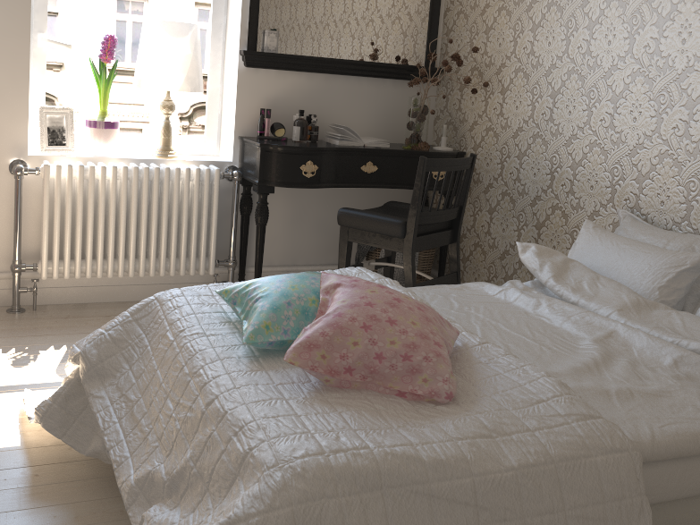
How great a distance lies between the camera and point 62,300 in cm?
370

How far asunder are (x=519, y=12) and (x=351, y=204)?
4.30 feet

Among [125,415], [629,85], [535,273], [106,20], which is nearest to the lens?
[125,415]

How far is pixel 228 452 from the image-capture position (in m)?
1.45

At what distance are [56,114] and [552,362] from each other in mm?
2602

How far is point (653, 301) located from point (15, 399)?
2.06 meters

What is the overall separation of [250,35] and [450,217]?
1332 millimetres

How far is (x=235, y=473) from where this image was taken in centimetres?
141

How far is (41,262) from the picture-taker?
3.50 metres

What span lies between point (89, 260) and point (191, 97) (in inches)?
39.4

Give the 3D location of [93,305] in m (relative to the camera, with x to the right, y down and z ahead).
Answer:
(-1.21, 0.20, 3.73)

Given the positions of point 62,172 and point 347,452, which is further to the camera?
point 62,172

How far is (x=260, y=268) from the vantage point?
12.3 ft

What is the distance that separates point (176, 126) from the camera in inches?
157

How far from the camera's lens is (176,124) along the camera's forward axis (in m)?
3.98

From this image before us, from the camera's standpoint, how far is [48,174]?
11.1 ft

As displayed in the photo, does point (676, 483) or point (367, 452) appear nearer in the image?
point (367, 452)

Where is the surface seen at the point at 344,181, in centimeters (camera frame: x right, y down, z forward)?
(-3, -39, 374)

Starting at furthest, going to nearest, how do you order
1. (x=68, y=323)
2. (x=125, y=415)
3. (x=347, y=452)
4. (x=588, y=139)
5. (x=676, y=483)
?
(x=68, y=323), (x=588, y=139), (x=125, y=415), (x=676, y=483), (x=347, y=452)

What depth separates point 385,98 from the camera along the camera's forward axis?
414 cm

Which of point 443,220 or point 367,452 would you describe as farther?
point 443,220

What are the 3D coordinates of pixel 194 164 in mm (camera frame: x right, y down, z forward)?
(-759, -479, 3810)

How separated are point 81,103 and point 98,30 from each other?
14.2 inches
